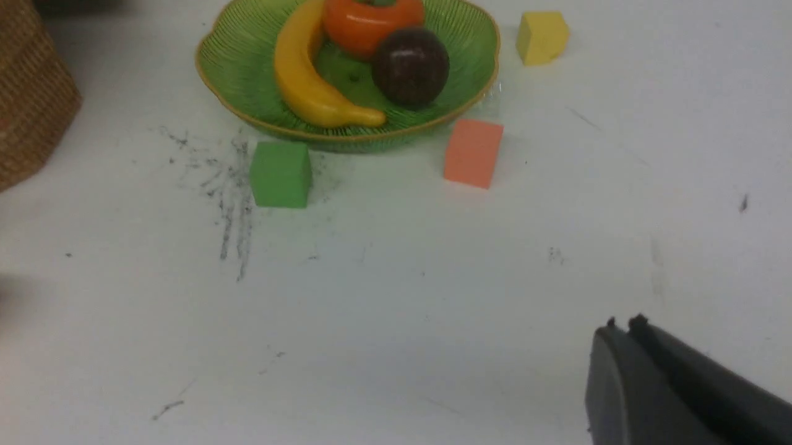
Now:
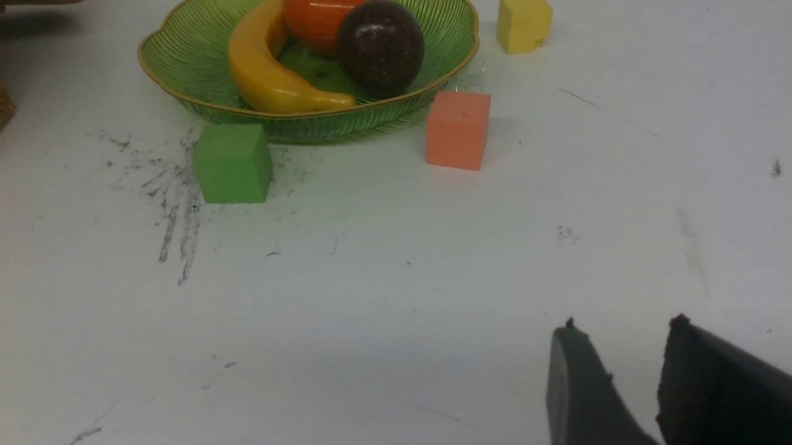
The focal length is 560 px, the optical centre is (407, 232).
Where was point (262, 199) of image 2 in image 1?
[303, 205]
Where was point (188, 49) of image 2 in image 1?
[236, 49]
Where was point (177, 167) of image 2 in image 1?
[230, 168]
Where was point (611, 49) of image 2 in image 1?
[619, 67]
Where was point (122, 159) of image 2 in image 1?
[182, 156]
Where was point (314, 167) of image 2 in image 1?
[347, 176]
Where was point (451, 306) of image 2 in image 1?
[456, 315]
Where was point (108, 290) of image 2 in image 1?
[181, 282]
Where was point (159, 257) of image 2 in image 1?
[220, 255]
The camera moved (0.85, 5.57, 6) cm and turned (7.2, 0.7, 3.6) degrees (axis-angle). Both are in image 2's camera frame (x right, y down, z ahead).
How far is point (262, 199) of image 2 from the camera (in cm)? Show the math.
Match in image 1: (303, 205)
Lens distortion: small
With the camera's turn undone = (303, 205) rotated by (-7.2, -0.7, -3.6) degrees = (296, 282)
Parallax in y = 282 - 199 = 83 px
Pixels from centre = 282 - 232 = 50 px
Depth = (focal length * move down - pixels from centre * move ahead) / parallax = (560 * 5.57 - 50 * 6) / 83 = (3119.2 - 300) / 83 = 2819.2 / 83 = 34.0 cm
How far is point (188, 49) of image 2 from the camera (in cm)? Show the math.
Match in image 1: (236, 49)
Lens distortion: small
With the camera's turn undone = (236, 49) rotated by (-7.2, -0.7, -3.6) degrees = (225, 134)
Parallax in y = 134 - 49 = 85 px
Pixels from centre = 134 - 232 = -98 px
Depth = (focal length * move down - pixels from centre * move ahead) / parallax = (560 * 5.57 - (-98) * 6) / 85 = (3119.2 - (-588)) / 85 = 3707.2 / 85 = 43.6 cm
